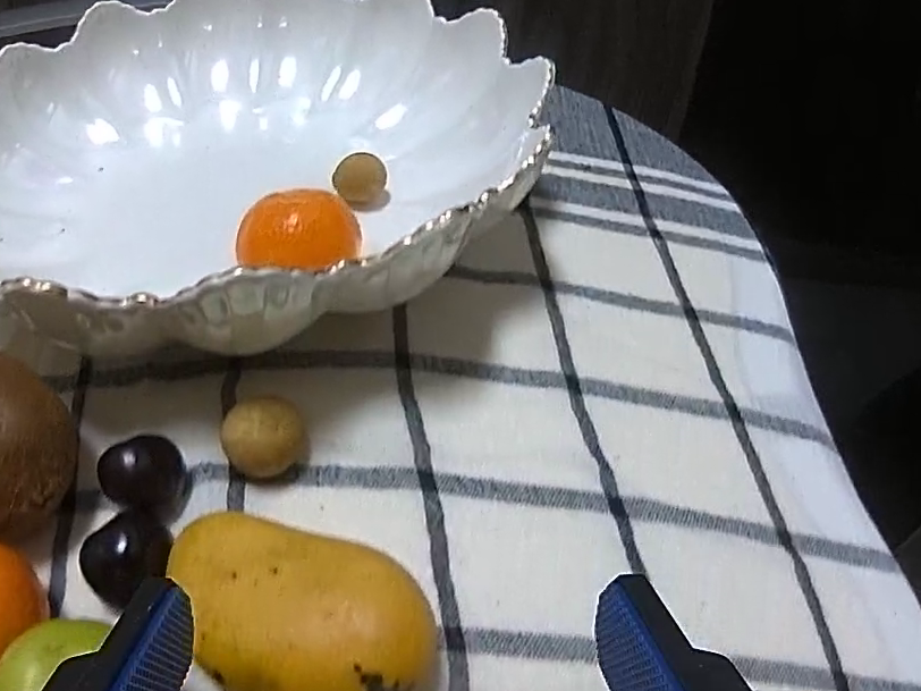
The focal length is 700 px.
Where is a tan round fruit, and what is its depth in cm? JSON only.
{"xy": [261, 437], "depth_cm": 21.0}
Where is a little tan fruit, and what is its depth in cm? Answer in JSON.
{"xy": [357, 179], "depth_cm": 28.3}
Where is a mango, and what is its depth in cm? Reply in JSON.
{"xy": [301, 615], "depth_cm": 15.7}
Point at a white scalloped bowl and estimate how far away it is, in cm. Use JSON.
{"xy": [111, 153], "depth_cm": 33.4}
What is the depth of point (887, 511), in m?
0.447
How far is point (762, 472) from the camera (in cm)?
22.5
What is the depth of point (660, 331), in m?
0.270
